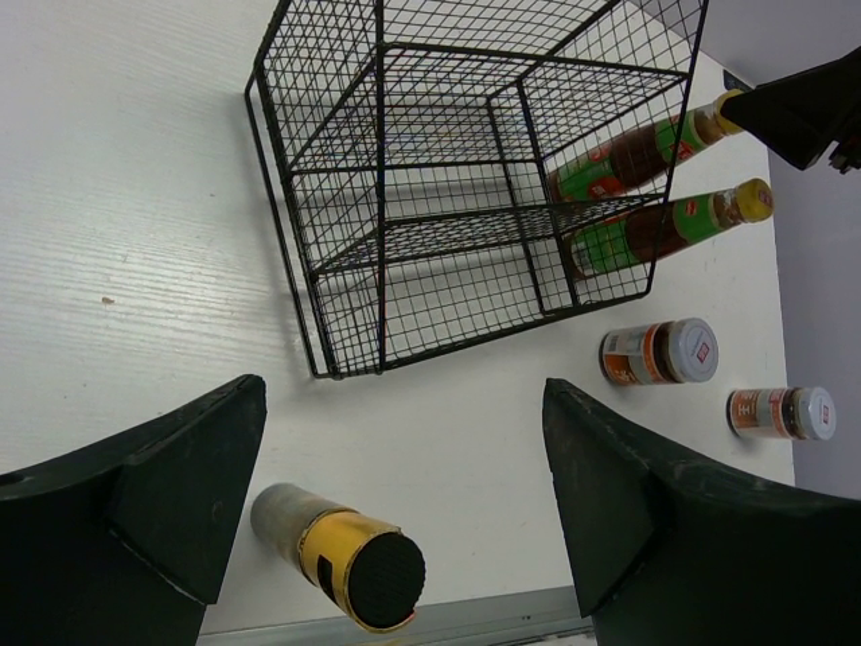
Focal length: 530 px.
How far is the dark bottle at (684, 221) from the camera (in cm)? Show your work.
Actual size ≈ 18.1 cm
Edge pixels: (568, 260), (771, 193)
Size in pixels = sqrt((771 - 568)^2 + (260 - 193)^2) = 214 px
Depth = focal length * actual size / size in pixels = 530 * 18.1 / 214 = 44.8 cm
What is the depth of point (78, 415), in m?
0.317
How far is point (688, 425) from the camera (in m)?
0.621
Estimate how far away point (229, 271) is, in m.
0.374
